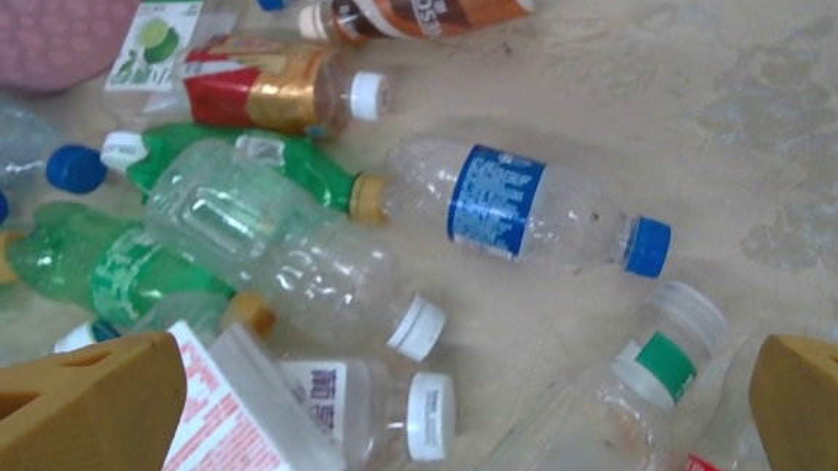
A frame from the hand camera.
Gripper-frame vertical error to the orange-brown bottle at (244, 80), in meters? 0.046 meters down
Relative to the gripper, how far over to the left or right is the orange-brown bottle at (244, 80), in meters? 0.139 meters to the left
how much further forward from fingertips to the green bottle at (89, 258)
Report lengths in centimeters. 18.5 centimeters
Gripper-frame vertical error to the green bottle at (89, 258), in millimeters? 122 millimeters down
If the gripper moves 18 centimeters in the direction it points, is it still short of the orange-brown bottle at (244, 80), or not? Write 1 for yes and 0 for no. 1
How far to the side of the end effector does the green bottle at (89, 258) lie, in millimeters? 211 millimeters to the left
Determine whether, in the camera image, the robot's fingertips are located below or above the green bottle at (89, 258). below
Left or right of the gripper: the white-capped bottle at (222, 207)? left
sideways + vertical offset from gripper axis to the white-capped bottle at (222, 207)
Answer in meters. 0.124 meters to the left, 0.082 meters down
